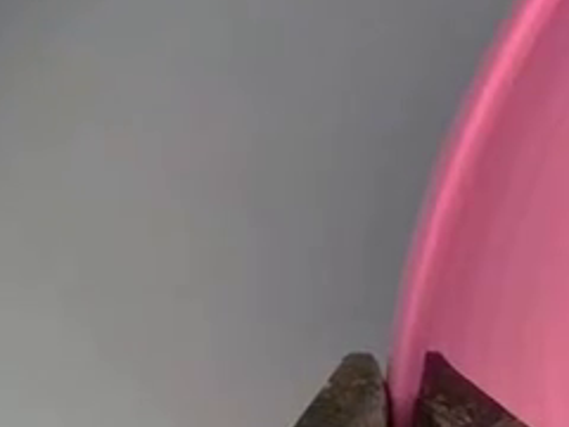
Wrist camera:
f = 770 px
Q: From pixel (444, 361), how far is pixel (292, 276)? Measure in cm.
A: 7cm
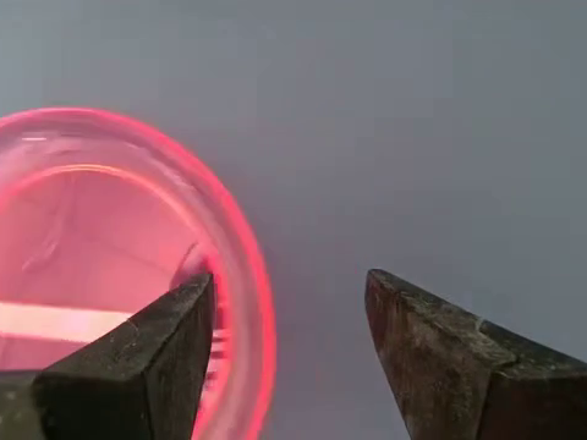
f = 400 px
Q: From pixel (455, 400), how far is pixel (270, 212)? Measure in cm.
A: 8cm
